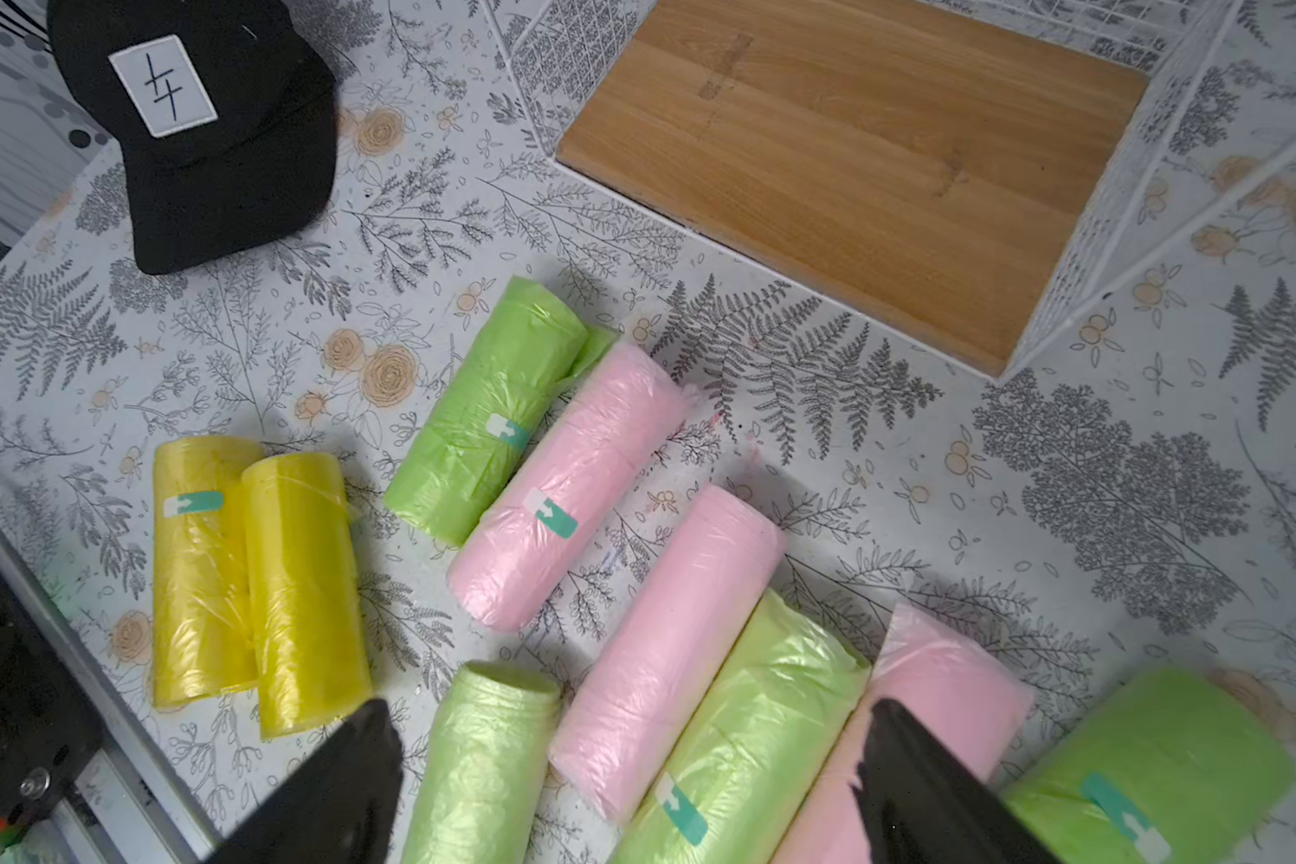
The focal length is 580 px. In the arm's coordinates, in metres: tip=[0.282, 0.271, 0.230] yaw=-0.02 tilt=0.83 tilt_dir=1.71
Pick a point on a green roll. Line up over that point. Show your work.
Green roll: pixel (703, 834)
Spot straight below the gripper: (698, 666)
Offset right in the image ~ 0.000 m
Offset up in the image ~ -0.058 m
Image right, in the arm's axes = (cos(yaw), sin(yaw)) = (cos(-0.02), sin(-0.02)) = (1.000, -0.020)
Image up, in the arm's axes = (-sin(yaw), cos(yaw)) = (0.020, 1.000)
Move = offset right * image right + offset up * image up = 0.000 * (1.000, -0.020) + (-0.058) * (0.020, 1.000) = (-0.001, -0.058) m
Target = tip + move = (0.282, 0.271) + (-0.001, -0.058) = (0.281, 0.213) m
Length of the move = sqrt((-0.001)**2 + (-0.058)**2) = 0.058 m
Lined up already (within 0.02 m)? 0.058 >= 0.02, so no
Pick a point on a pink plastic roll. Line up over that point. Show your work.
Pink plastic roll: pixel (536, 531)
Spot straight below the gripper: (698, 666)
Offset right in the image ~ -0.076 m
Offset up in the image ~ 0.054 m
Image right, in the arm's axes = (cos(yaw), sin(yaw)) = (cos(-0.02), sin(-0.02)) = (1.000, -0.020)
Image up, in the arm's axes = (-sin(yaw), cos(yaw)) = (0.020, 1.000)
Move = offset right * image right + offset up * image up = -0.076 * (1.000, -0.020) + 0.054 * (0.020, 1.000) = (-0.075, 0.056) m
Target = tip + move = (0.282, 0.271) + (-0.075, 0.056) = (0.207, 0.327) m
Length of the move = sqrt((-0.075)**2 + 0.056**2) = 0.094 m
Lined up already (within 0.02 m)? 0.094 >= 0.02, so no
